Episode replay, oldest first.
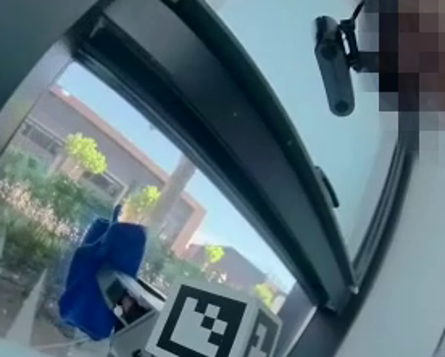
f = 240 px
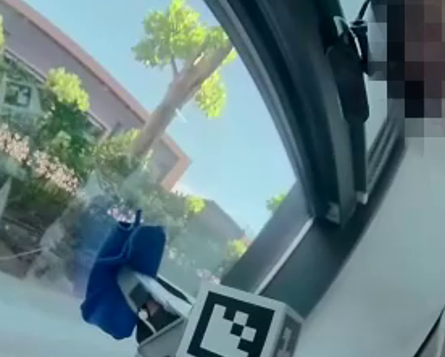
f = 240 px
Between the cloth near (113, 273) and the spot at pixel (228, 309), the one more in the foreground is the spot at pixel (228, 309).
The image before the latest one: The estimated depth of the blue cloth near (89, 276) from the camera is 22.4 centimeters.
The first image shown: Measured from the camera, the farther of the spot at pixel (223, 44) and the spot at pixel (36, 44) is the spot at pixel (223, 44).
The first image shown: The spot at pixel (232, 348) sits 13.4 centimeters from the camera.
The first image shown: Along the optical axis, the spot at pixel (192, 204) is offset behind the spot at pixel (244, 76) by 10.0 centimeters.
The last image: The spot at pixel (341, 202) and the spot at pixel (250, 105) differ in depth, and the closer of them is the spot at pixel (250, 105).
